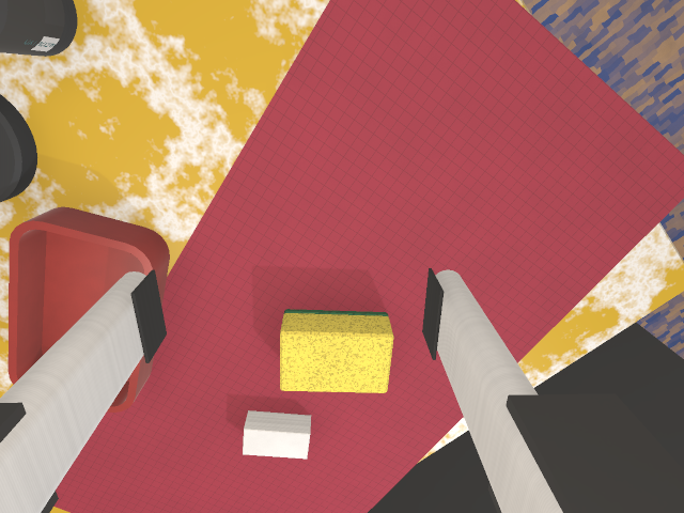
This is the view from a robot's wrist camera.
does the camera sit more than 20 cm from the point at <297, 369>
yes
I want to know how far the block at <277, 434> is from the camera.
~39.7 cm
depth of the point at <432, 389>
~41.4 cm
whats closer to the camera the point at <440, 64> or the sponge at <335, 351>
the point at <440, 64>
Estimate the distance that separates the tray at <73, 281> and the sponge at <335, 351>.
~22.9 cm
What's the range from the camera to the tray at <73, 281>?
~35.4 cm
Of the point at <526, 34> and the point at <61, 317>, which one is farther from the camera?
the point at <61, 317>
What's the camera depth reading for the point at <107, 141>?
~31.5 cm
